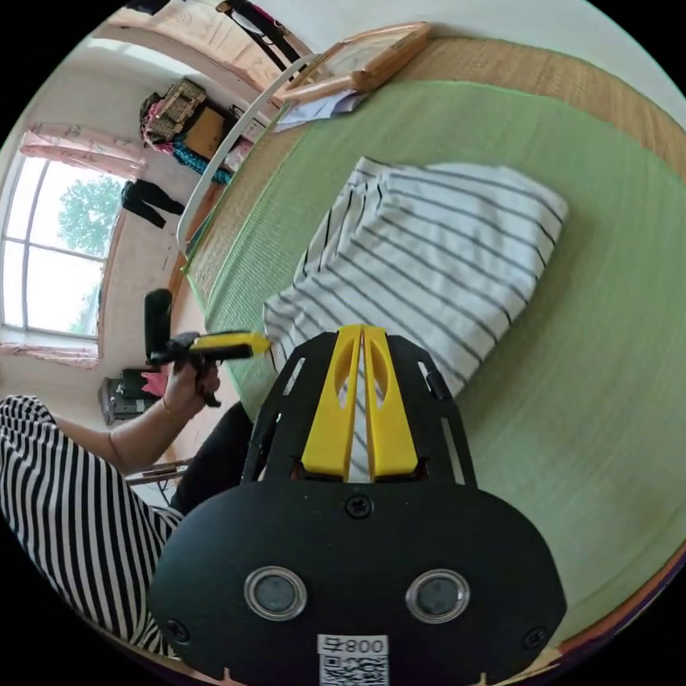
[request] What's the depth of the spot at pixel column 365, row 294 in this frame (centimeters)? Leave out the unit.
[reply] 31.5
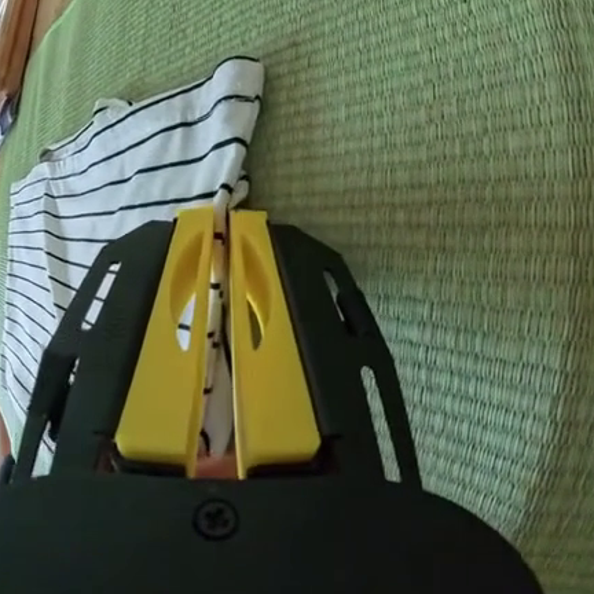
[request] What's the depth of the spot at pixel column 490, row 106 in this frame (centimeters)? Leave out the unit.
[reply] 12.5
